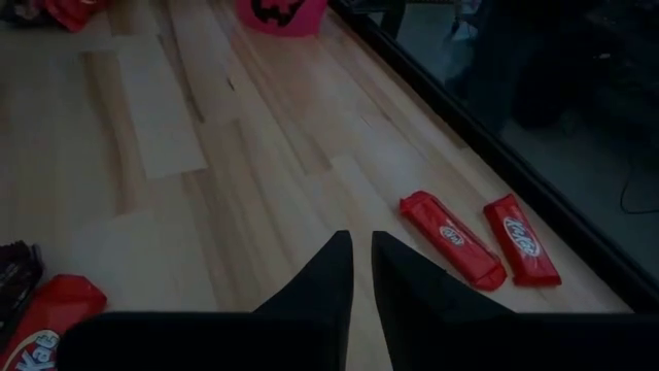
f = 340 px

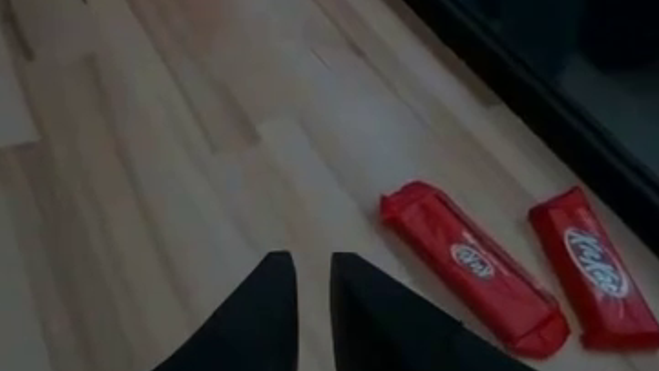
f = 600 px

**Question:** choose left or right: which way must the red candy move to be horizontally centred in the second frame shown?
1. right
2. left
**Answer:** 2. left

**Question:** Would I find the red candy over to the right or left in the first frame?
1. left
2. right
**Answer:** 2. right

